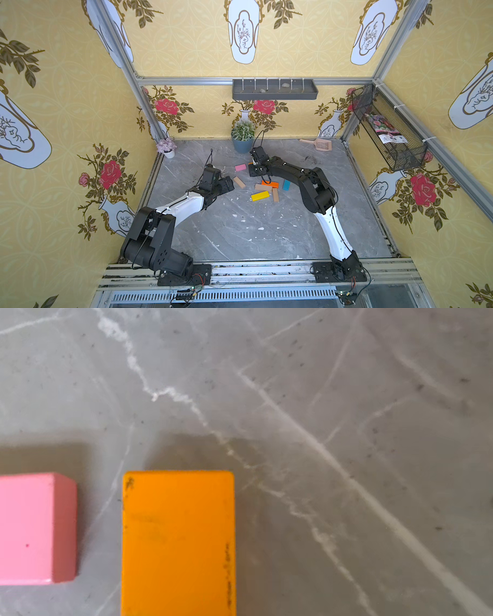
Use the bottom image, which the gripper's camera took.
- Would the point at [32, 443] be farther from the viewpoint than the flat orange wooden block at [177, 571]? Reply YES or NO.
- YES.
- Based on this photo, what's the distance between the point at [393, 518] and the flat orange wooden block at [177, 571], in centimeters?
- 6.1 cm.
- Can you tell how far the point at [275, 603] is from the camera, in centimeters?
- 10.2 cm.
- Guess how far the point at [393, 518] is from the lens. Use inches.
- 4.3 in.
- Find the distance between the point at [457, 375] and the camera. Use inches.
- 4.7 in.
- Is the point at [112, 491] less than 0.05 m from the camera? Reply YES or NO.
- NO.
